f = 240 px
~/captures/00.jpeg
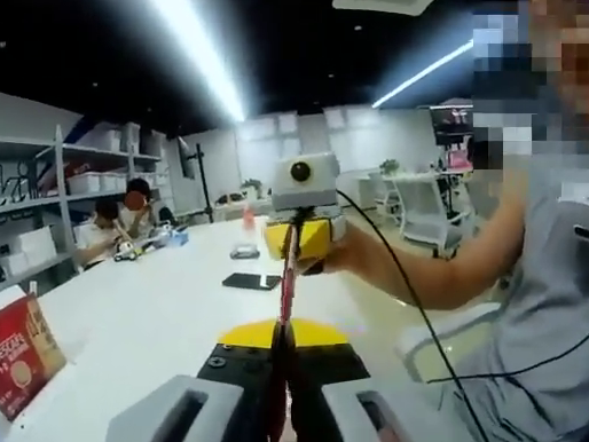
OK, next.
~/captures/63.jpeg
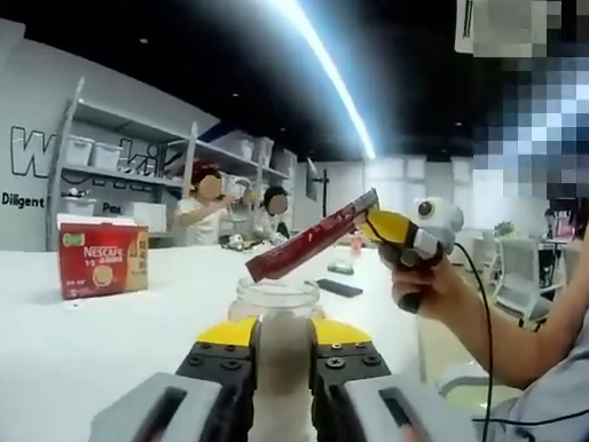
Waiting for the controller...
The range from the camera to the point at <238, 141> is 11.7 feet.
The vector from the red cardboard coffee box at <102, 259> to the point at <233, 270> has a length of 1.7 feet.
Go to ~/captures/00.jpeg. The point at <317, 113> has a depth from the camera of 16.1 feet.
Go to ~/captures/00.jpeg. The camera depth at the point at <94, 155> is 7.1 feet.
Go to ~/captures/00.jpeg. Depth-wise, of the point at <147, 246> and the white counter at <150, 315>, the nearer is the white counter at <150, 315>.
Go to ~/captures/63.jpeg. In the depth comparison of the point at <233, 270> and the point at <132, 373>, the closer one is the point at <132, 373>.
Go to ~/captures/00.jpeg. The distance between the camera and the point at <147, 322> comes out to 1.6 feet.
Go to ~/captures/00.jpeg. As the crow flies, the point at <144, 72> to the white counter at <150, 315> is 9.8 feet.
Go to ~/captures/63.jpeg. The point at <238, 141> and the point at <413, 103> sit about 8.8 feet from each other.
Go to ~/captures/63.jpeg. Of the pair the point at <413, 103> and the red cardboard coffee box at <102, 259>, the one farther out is the point at <413, 103>.
